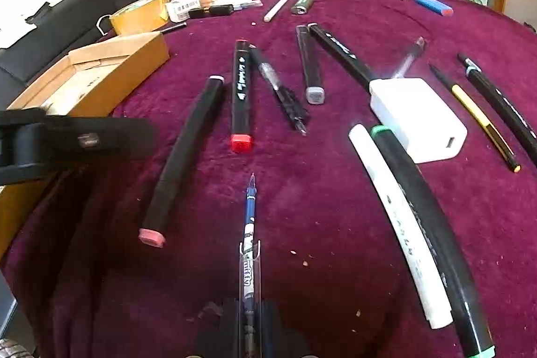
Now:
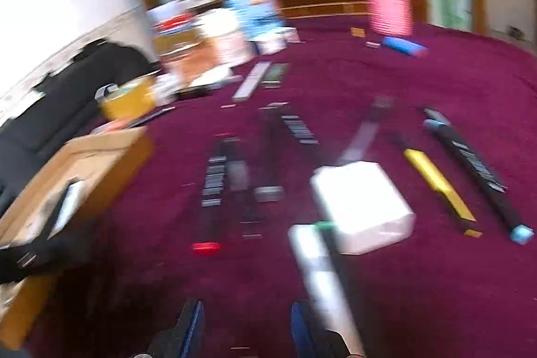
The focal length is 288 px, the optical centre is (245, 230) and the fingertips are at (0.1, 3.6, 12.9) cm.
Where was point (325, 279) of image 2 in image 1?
[391, 180]
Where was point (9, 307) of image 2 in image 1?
out of view
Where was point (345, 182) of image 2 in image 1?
[402, 92]
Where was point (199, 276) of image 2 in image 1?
[231, 172]
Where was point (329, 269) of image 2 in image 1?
[394, 171]
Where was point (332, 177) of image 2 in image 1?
[387, 87]
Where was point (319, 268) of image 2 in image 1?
[384, 168]
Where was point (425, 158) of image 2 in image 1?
[466, 95]
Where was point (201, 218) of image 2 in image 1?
[232, 114]
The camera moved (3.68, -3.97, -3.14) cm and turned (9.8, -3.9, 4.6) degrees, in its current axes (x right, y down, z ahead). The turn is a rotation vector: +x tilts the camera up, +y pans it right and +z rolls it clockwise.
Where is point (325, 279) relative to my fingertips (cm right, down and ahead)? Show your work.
In image 1: (391, 180)
Lens distortion: too large to triangulate
Depth: about 17.0 cm
Right of the camera: about 4.9 cm
Down from the camera: about 3.0 cm
Offset = (right, down, depth) - fingertips = (4.9, 3.0, 17.0) - (0.1, 3.6, 12.9) = (4.8, -0.6, 4.1) cm
If I closed now, would that point be between the fingertips? no
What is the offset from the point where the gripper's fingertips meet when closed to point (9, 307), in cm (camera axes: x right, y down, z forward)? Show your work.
In image 1: out of view, so can't triangulate
Depth: about 19.1 cm
Right of the camera: about -21.7 cm
Down from the camera: about 7.1 cm
Offset = (right, down, depth) - fingertips = (-21.7, 7.1, 19.1) - (0.1, 3.6, 12.9) = (-21.8, 3.5, 6.2) cm
If I closed now, would that point be between the fingertips? no
